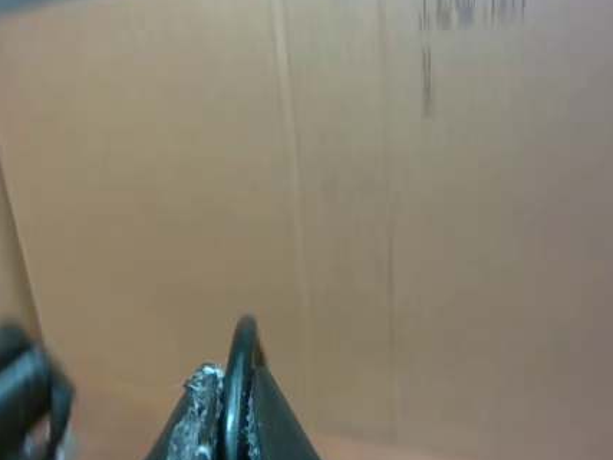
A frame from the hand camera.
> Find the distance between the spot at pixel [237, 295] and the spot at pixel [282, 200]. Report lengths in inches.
7.8 inches
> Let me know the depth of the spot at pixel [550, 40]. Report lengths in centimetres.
52.4 centimetres
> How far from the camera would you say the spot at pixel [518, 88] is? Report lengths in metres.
0.550 metres
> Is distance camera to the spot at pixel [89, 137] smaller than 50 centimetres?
Nope
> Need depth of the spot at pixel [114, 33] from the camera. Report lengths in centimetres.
71.8 centimetres
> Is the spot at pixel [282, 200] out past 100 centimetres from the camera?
Nope
